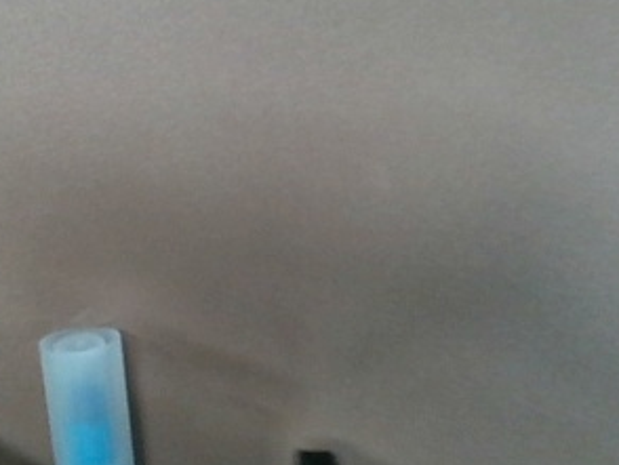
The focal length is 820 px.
Query: How far from the camera would you say the surface at (87, 251) is?
1: 3.5 in 2: 6.0 in 3: 1.1 in 4: 2.0 in
Result: 2
Query: Estimate the camera's range to the surface at (182, 217).
1: 3.7 in 2: 1.3 in 3: 2.2 in 4: 6.1 in
Result: 4
Query: Estimate the camera's range to the surface at (194, 47).
1: 5.8 in 2: 11.7 in 3: 2.9 in 4: 23.7 in
Result: 1
Query: How far off is the surface at (150, 120) from whoever took this picture?
1: 2.7 in 2: 5.9 in
Result: 2
Query: The surface at (194, 47) and the surface at (495, 274): distance?
1: 1.6 in 2: 2.8 in 3: 4.8 in 4: 1.0 in
Result: 2
Query: From the surface at (87, 251), how far is the surface at (462, 402)?
1: 1.4 in 2: 0.3 in 3: 0.7 in 4: 3.1 in
Result: 4
